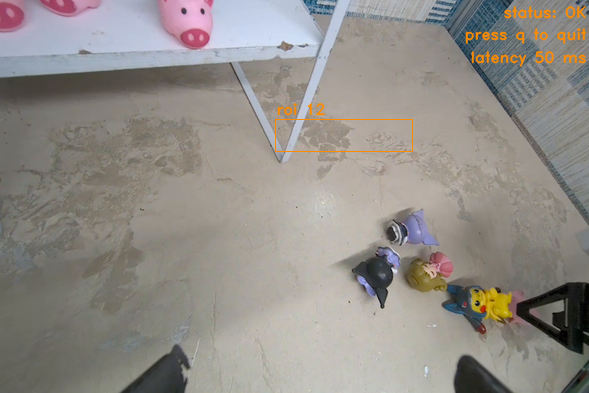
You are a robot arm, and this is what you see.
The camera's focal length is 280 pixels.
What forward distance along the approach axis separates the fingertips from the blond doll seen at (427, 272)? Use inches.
8.2 inches

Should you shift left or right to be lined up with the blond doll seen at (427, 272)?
right

